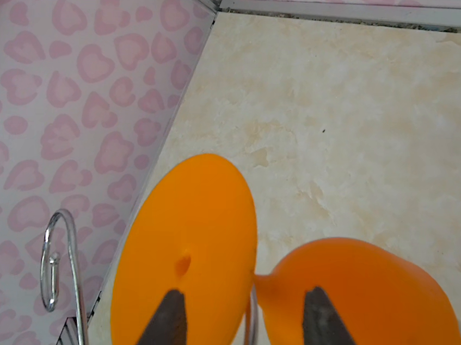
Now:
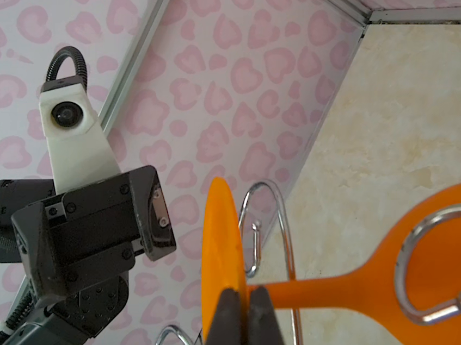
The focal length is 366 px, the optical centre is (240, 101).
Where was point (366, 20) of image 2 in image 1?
[217, 7]
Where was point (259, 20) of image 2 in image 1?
[106, 4]
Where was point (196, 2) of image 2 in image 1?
out of view
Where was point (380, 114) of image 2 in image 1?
[227, 99]
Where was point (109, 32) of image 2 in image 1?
out of view
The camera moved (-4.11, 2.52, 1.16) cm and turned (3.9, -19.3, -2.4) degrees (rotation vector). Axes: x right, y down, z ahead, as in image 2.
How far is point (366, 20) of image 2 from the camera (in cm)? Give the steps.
Same point in image 1: (217, 7)
Lens distortion: small, but non-square pixels can throw off triangulation
Depth: about 78.7 cm
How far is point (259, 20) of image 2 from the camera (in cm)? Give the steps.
Same point in image 1: (106, 4)
Lens distortion: small, but non-square pixels can throw off triangulation
Depth: about 75.0 cm
